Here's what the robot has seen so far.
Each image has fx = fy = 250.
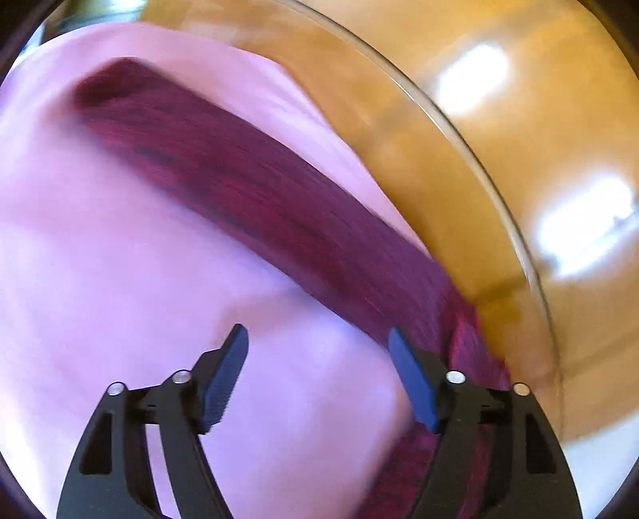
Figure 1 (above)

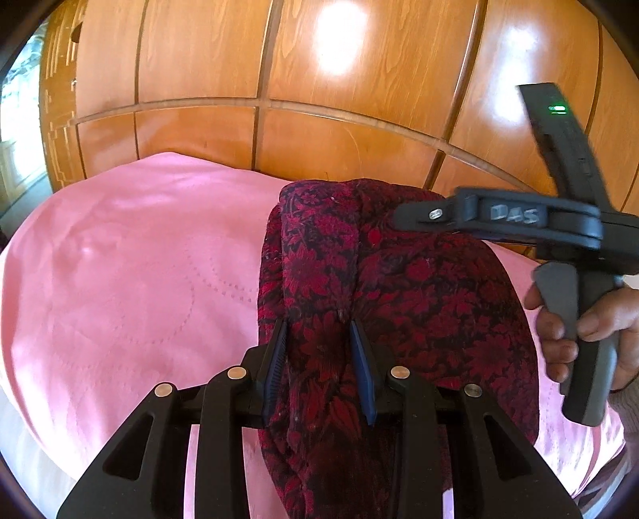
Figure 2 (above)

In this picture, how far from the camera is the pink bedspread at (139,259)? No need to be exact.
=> approximately 24 centimeters
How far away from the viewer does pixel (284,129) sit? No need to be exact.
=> approximately 48 centimeters
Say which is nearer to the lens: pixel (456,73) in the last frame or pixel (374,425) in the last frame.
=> pixel (374,425) in the last frame
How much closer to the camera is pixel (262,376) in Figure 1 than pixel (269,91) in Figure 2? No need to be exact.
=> 28 centimeters
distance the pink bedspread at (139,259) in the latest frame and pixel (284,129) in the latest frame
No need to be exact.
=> approximately 40 centimeters
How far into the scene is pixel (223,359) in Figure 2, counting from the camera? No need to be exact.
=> approximately 18 centimeters
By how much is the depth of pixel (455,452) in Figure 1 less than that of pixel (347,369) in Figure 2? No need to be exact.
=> 7 centimeters
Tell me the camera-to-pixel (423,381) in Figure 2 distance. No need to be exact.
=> approximately 7 centimeters
